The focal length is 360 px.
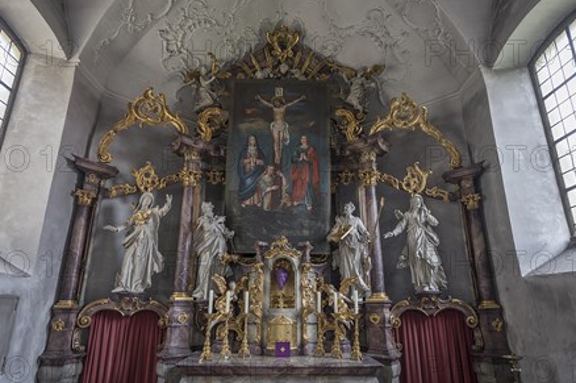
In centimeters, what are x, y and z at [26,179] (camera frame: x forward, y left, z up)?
(632, 459, 21)

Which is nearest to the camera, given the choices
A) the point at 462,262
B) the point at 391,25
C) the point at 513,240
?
the point at 513,240

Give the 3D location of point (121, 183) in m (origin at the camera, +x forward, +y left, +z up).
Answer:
(7.76, 3.60, 0.17)

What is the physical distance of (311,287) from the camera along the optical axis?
633 centimetres

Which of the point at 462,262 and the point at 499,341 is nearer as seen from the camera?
the point at 499,341

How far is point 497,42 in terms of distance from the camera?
23.1 feet

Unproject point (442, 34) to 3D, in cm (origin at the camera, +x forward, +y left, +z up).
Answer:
(783, -339, 343)

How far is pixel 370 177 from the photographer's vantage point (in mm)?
7482

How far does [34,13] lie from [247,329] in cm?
683

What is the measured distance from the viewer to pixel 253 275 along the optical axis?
21.1 ft

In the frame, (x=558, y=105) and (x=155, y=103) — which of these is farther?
(x=155, y=103)

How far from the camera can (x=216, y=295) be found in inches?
267

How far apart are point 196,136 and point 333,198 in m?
3.40

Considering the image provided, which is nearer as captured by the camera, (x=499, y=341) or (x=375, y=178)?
(x=499, y=341)

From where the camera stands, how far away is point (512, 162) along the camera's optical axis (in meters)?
6.47

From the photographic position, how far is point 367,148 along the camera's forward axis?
299 inches

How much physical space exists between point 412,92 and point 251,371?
7.23 m

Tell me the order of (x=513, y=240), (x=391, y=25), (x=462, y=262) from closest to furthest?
1. (x=513, y=240)
2. (x=462, y=262)
3. (x=391, y=25)

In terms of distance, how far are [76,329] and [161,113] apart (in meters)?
4.40

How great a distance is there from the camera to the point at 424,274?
658 centimetres

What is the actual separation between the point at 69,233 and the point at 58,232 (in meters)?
0.23

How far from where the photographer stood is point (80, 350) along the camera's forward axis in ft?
20.3

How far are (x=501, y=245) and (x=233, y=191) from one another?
5150 millimetres
